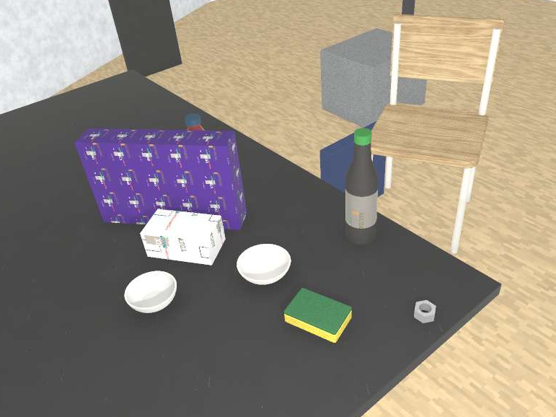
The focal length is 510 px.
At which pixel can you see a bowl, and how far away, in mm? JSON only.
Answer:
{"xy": [151, 291], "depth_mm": 936}

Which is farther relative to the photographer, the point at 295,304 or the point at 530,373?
the point at 530,373

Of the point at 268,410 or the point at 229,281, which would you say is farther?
the point at 229,281

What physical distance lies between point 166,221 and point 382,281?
0.43 metres

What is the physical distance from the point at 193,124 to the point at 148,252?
26.9cm

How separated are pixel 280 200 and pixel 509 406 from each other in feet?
3.54

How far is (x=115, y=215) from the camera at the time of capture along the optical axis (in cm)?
110.1

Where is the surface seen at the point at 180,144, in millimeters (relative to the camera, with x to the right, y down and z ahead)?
(-182, -120, 959)

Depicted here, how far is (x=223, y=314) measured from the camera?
0.89 m

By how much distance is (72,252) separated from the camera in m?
1.05

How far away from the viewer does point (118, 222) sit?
111.3cm

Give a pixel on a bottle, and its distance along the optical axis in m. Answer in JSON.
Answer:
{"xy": [361, 191], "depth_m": 0.921}

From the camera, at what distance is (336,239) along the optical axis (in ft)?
3.33

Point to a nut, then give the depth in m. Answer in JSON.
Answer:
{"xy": [423, 315], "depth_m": 0.825}

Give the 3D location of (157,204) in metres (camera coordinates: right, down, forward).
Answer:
(-0.249, -0.008, 1.060)

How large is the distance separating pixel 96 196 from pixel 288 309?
0.50 m

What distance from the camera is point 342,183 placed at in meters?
2.28

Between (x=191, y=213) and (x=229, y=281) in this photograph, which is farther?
(x=191, y=213)

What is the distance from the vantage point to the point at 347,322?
2.766 feet

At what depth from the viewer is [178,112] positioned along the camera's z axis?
1.52 meters

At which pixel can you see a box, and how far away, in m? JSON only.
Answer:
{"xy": [163, 173], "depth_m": 1.006}
